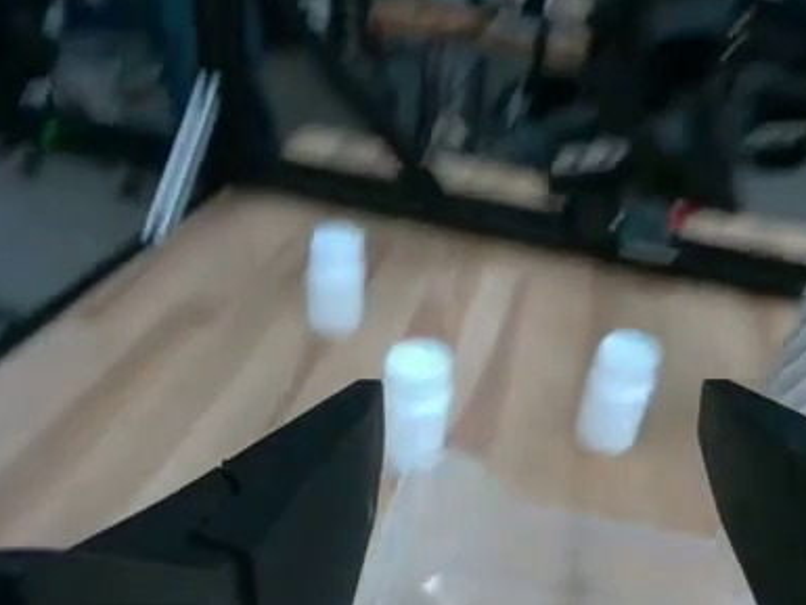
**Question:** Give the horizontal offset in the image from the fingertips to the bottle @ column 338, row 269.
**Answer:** It comes to 119 millimeters to the left.

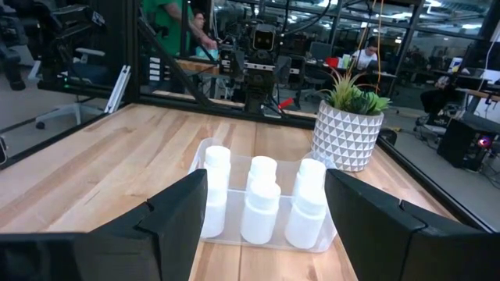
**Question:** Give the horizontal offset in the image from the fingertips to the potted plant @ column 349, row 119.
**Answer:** It comes to 187 millimeters to the right.

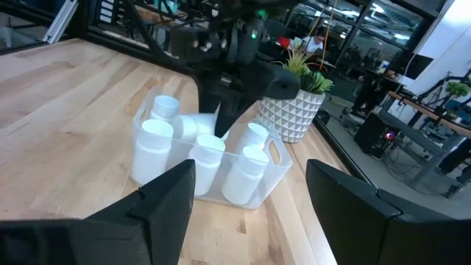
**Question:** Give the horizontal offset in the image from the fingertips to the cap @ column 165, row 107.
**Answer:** It comes to 103 millimeters to the left.

